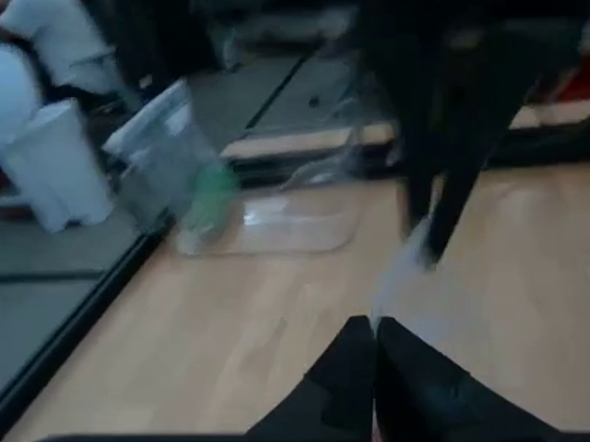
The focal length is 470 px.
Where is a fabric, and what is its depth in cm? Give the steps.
Position in the image: (44, 16)
Endpoints: (41, 62), (90, 17)
Apparent size = sqrt((90 - 41)^2 + (62 - 17)^2) = 67 px
Actual size: about 33.8 cm
Distance from the camera = focal length * actual size / apparent size = 470 * 33.8 / 67 = 237.1 cm
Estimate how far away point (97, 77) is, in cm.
257.1
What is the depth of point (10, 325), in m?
1.879
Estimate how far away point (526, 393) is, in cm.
31.9
